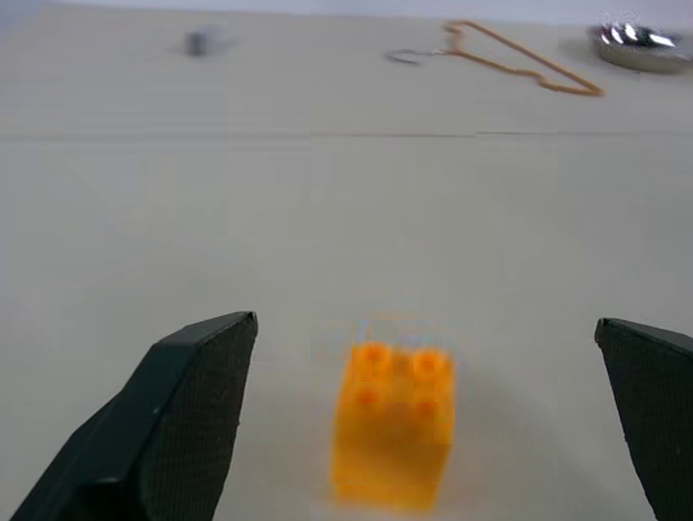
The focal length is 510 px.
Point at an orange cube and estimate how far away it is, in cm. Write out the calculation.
Position in the image: (397, 401)
Endpoints: (384, 506), (404, 349)
Span in the image = √((404 − 384)² + (506 − 349)²) = 158 px
Physical span ≈ 4.5 cm
Distance from the camera = focal length × physical span / span in the image = 510 × 4.5 / 158 = 14.5 cm
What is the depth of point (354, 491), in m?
0.144
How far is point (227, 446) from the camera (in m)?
0.085
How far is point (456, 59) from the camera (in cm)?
55.1
